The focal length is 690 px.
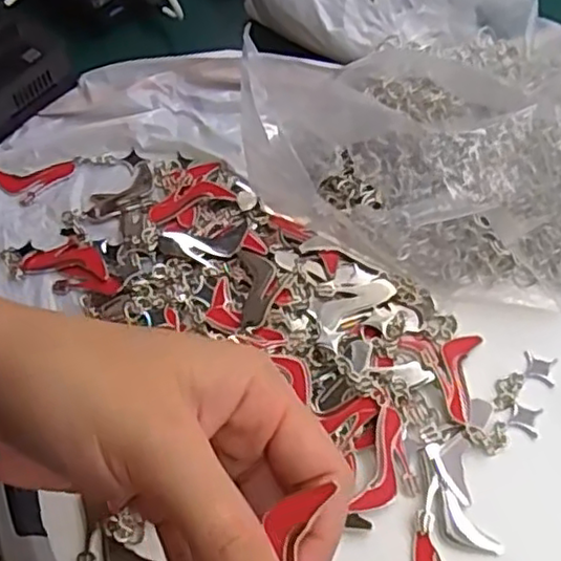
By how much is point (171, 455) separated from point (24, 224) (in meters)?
0.23

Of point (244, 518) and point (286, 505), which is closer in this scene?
point (244, 518)

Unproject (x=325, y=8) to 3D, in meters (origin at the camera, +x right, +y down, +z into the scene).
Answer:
(0.026, -0.157, 0.397)

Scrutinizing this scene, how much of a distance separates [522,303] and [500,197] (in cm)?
5.3

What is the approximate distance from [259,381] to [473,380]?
149 millimetres

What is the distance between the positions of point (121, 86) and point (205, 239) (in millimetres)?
124

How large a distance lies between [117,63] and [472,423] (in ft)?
0.93

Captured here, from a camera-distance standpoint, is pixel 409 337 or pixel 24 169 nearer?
pixel 409 337

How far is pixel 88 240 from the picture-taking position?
355 mm

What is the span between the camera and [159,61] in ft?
1.33

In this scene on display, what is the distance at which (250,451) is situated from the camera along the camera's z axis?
0.21 meters

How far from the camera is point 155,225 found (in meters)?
0.35

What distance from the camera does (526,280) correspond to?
0.34 meters

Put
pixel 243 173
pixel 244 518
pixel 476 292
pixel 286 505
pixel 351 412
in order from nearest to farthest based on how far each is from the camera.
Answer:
1. pixel 244 518
2. pixel 286 505
3. pixel 351 412
4. pixel 476 292
5. pixel 243 173

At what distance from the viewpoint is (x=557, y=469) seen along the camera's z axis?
301mm

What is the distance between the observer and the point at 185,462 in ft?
0.57

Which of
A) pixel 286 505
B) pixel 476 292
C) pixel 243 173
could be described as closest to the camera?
pixel 286 505

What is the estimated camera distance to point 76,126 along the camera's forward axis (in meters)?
0.39

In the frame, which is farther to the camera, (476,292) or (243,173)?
(243,173)

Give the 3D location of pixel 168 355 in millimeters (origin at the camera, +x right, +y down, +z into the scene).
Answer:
(-32, 22, 197)

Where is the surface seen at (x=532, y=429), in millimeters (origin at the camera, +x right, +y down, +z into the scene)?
(110, 65, 309)

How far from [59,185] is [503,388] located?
253mm

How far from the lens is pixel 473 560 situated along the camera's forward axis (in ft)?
0.92
